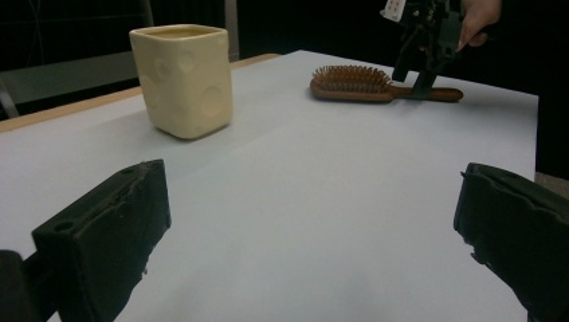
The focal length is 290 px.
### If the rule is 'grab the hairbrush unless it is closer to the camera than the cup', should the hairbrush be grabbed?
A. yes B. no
A

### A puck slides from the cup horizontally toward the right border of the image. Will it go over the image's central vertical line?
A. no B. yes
B

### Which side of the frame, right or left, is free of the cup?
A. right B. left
A

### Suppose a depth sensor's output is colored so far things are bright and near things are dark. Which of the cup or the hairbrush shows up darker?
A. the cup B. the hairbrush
A

